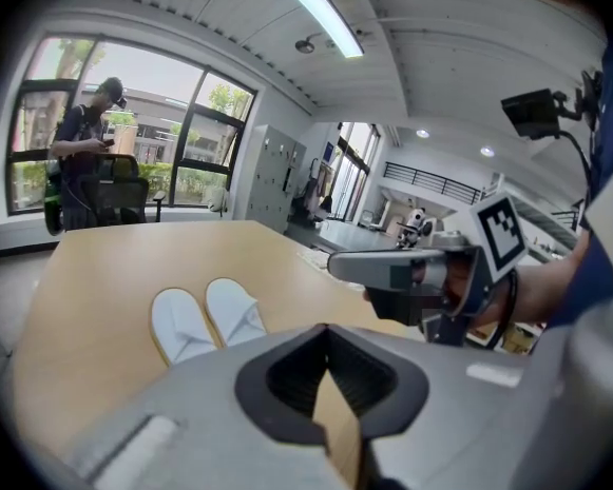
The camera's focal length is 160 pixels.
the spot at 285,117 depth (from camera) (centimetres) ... 241
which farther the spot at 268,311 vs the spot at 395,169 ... spot at 395,169
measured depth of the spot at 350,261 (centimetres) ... 12
